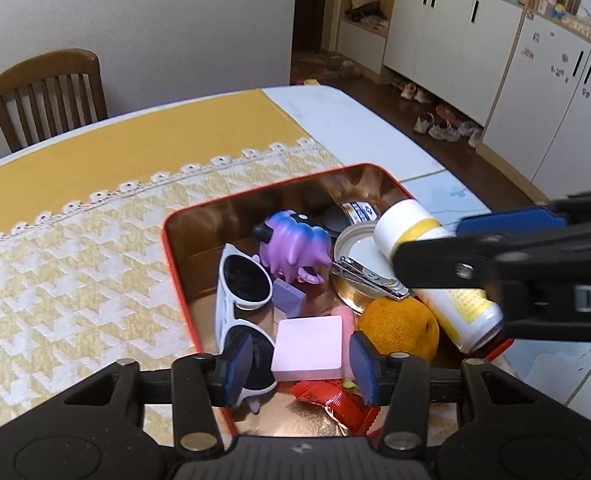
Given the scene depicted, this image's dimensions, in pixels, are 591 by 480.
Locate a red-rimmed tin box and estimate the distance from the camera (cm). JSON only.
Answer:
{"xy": [174, 272], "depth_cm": 19.3}

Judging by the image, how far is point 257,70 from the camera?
1179 millimetres

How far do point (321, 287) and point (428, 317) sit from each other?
0.275 feet

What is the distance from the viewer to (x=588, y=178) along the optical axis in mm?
1242

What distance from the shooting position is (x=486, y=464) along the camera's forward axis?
0.046 meters

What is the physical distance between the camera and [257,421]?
0.195 m

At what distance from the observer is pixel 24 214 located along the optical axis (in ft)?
1.001

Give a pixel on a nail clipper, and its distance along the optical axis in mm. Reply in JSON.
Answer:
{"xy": [371, 277], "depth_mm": 218}

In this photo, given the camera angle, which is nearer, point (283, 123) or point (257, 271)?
point (257, 271)

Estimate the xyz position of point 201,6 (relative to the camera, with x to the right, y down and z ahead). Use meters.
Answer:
(-0.303, -0.760, 0.909)

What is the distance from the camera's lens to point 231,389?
3.89 inches

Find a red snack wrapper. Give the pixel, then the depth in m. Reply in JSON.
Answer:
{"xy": [337, 404], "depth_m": 0.177}

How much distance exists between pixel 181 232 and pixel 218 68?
1.069 meters

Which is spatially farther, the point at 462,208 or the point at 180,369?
the point at 462,208

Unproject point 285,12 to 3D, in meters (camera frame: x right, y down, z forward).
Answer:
(-0.038, -0.821, 1.055)

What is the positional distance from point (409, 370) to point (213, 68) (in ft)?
4.053

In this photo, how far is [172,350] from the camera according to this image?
8.87 inches

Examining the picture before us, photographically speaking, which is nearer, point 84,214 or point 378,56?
point 84,214

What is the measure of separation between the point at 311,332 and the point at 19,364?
23.4 cm

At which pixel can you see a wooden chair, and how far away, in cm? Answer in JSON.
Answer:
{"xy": [47, 96], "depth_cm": 79.8}

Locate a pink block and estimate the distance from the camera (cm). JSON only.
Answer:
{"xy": [309, 349], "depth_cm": 19.9}

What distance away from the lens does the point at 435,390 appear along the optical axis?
87 mm

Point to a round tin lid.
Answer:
(358,249)
